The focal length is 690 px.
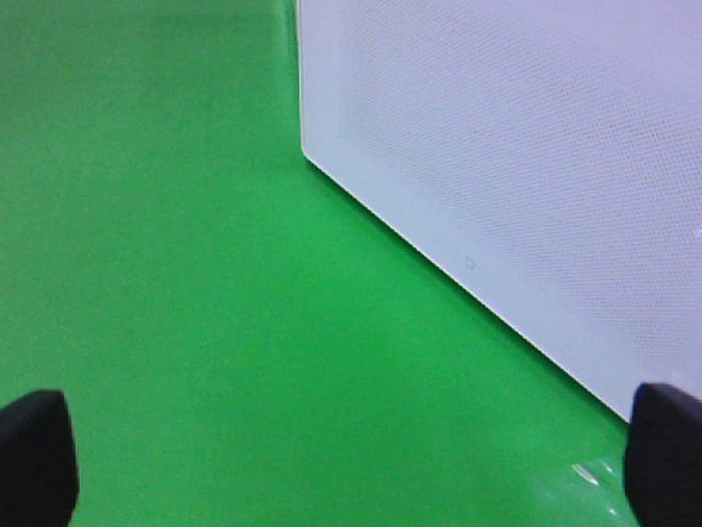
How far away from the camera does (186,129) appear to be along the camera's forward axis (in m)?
0.601

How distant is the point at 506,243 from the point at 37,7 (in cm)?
59.3

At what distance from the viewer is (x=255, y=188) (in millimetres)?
552

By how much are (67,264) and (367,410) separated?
241 millimetres

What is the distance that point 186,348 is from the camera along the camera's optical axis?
1.468 ft

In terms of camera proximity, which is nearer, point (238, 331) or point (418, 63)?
point (418, 63)

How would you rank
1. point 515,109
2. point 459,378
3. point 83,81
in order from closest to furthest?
point 515,109 → point 459,378 → point 83,81

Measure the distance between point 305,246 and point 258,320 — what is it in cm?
7.4

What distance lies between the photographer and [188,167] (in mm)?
567

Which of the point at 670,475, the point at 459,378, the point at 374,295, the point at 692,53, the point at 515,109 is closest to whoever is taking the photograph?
the point at 670,475

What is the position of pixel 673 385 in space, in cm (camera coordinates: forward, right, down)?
(36.1, 16.7, 6.3)

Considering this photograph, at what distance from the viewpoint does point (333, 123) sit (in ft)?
1.660

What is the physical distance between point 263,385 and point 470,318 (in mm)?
146

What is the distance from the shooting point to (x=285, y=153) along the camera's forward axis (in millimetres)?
581

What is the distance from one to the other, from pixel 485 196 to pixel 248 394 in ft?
0.615

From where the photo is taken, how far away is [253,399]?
1.389 ft

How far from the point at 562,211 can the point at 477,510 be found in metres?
0.168

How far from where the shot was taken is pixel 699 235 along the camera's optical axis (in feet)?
1.000

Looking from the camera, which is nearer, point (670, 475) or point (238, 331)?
point (670, 475)

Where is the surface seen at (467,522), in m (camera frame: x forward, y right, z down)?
(0.375, 0.063, 0.139)

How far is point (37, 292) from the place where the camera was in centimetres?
47.6

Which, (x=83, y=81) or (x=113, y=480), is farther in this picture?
(x=83, y=81)

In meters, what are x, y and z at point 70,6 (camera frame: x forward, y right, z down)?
(0.738, -0.297, -0.273)
